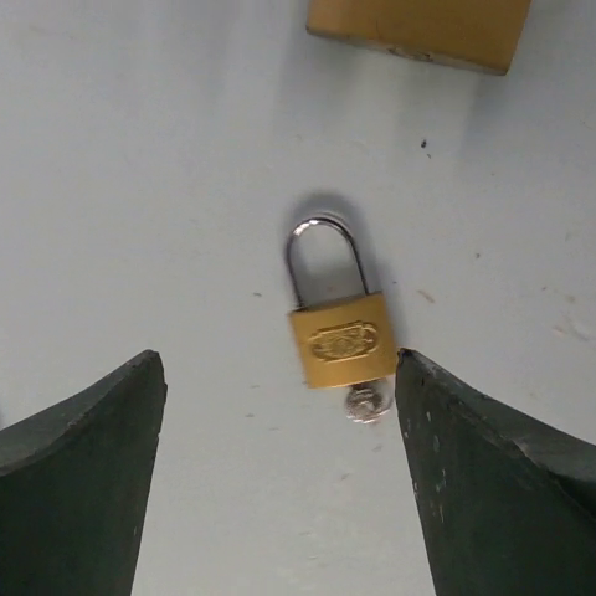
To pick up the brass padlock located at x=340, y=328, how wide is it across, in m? 0.032 m.
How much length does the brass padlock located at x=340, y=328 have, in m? 0.066 m.
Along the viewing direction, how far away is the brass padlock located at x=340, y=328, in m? 0.198 m.
